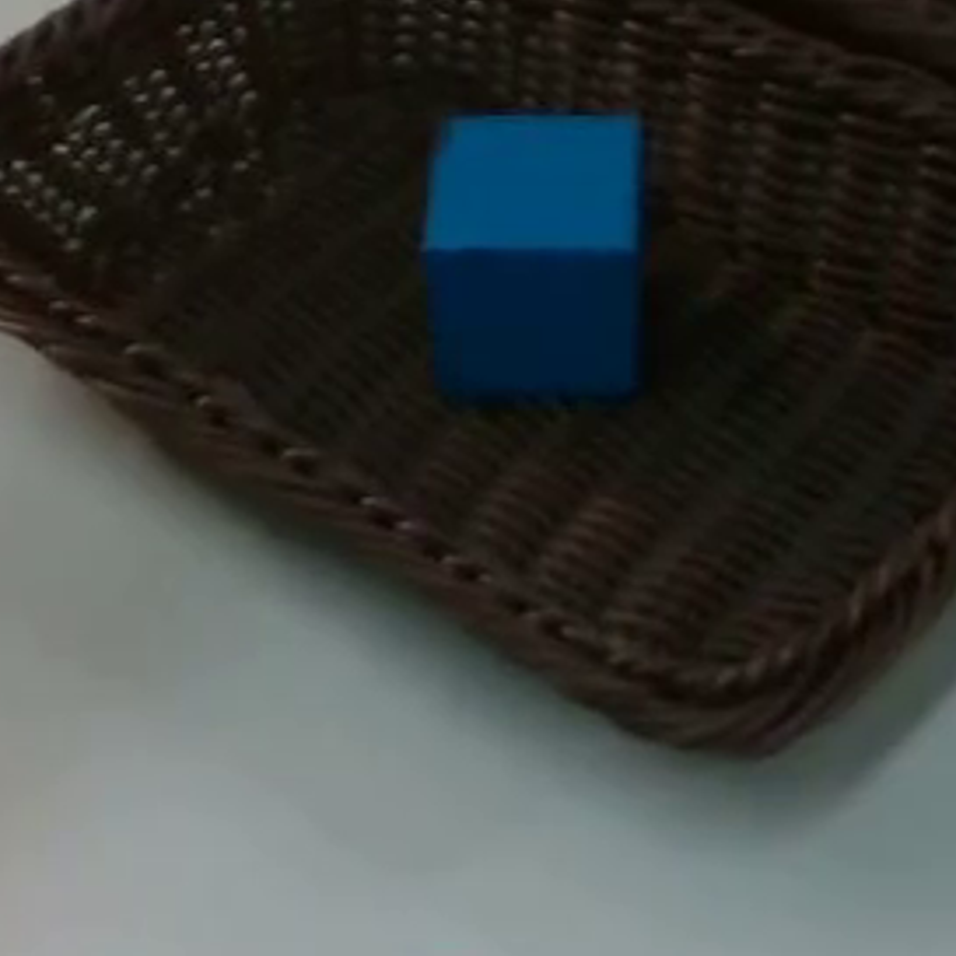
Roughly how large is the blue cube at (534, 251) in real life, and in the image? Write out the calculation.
True span ≈ 6.8 cm
Edges: (534, 117), (534, 397)
Apparent span = 397 - 117 = 280 px
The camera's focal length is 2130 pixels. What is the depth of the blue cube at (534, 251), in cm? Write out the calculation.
Depth = focal length × true span / apparent span = 2130 × 6.8 / 280 = 51.7 cm
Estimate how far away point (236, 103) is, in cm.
59.9
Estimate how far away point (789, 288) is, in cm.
55.7
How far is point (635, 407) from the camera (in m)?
0.532
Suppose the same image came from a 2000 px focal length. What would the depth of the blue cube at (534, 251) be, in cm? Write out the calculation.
Depth = focal length × true span / apparent span = 2000 × 6.8 / 280 = 48.6 cm
